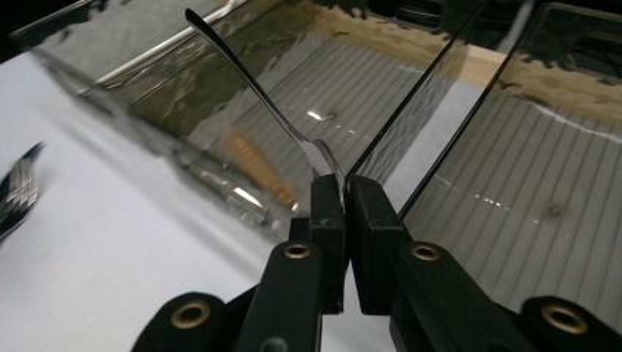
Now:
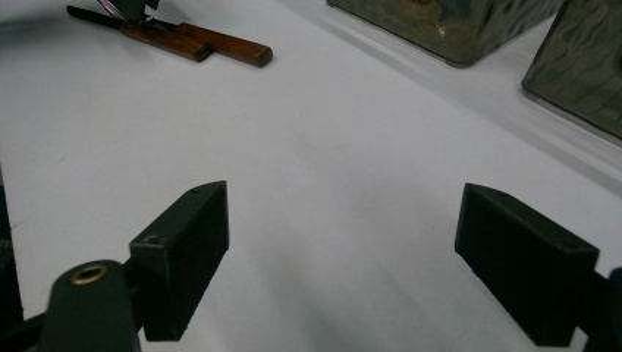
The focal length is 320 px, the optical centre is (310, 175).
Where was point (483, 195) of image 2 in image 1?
on the gripper
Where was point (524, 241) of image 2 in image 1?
on the gripper
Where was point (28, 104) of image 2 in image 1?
out of view
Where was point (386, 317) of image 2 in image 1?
out of view
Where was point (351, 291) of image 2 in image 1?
out of view
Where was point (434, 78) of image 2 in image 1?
hidden
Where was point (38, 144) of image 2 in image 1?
out of view
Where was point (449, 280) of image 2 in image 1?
out of view
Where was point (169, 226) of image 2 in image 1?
on the gripper
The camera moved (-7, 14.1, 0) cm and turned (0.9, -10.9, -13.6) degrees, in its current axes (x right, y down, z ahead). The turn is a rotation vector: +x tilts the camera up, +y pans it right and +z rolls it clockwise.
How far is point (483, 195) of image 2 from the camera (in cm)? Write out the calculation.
Same point in image 1: it moves with the camera, so can't triangulate
Estimated depth ≈ 8.6 cm
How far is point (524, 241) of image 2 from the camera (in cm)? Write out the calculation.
Same point in image 1: it moves with the camera, so can't triangulate
Estimated depth ≈ 7.2 cm
